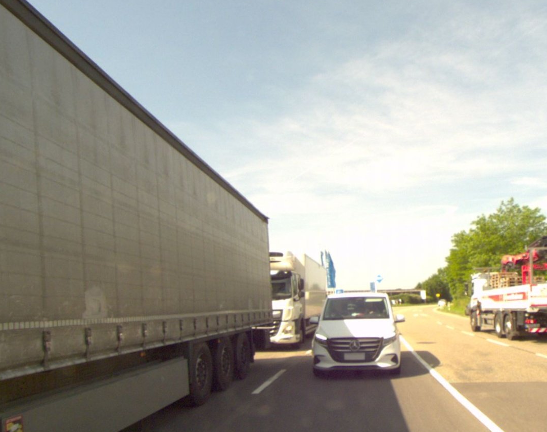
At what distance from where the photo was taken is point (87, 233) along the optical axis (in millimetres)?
4784

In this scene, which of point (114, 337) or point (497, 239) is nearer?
point (114, 337)

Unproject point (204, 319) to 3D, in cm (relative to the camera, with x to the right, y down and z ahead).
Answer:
(-109, 167, 759)

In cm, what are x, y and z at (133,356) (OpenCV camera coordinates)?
(-153, 157, 529)

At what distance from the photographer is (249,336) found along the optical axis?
10.6 metres

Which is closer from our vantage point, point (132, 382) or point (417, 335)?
point (132, 382)

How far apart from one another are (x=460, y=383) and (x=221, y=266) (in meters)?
5.21

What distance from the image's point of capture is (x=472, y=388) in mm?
7940

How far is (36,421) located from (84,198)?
6.73ft

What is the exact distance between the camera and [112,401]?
4833 mm

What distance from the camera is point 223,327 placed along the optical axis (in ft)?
27.4

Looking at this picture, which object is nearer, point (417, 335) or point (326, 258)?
point (417, 335)

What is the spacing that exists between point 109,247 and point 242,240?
217 inches

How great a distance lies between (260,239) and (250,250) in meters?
1.30

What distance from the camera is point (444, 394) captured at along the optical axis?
7.48 m

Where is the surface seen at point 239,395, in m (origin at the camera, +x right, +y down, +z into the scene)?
(-0.66, 3.41, 8.61)

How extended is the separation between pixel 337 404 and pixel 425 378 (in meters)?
2.92

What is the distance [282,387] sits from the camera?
30.5ft

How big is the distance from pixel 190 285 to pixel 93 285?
2444 millimetres

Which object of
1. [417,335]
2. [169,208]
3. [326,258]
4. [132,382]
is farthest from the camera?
[326,258]

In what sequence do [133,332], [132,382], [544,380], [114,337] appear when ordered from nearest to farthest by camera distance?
[114,337], [133,332], [132,382], [544,380]

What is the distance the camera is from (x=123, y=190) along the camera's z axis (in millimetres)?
5514

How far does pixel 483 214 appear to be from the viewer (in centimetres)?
5046
